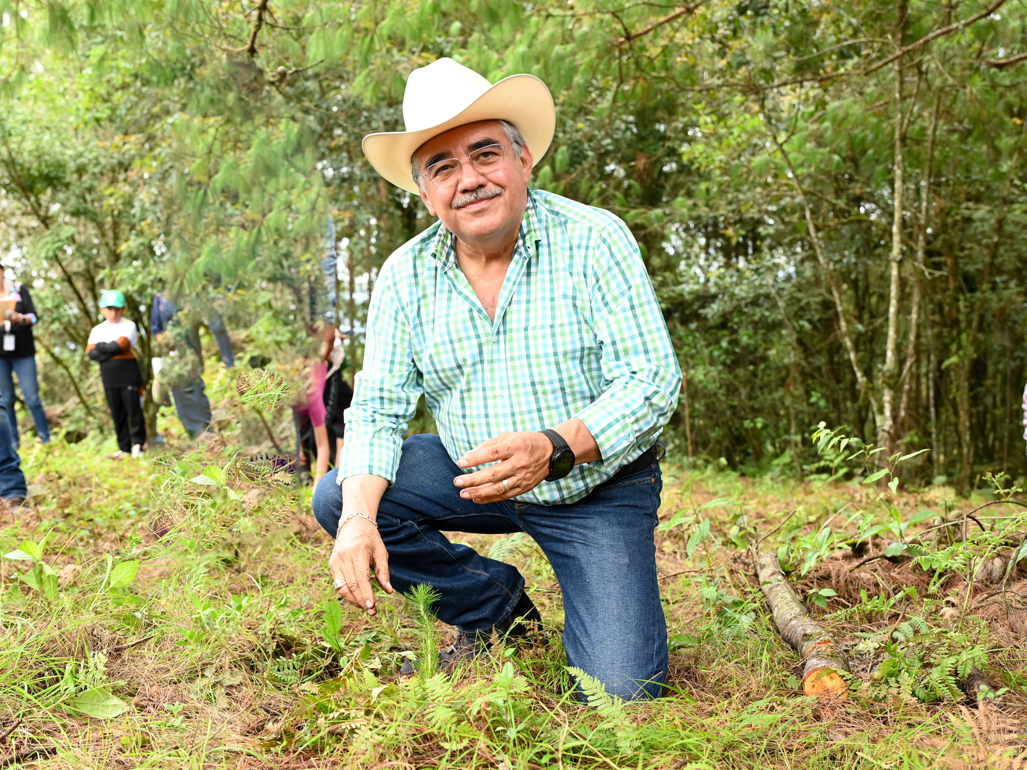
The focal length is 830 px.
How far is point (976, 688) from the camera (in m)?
1.97
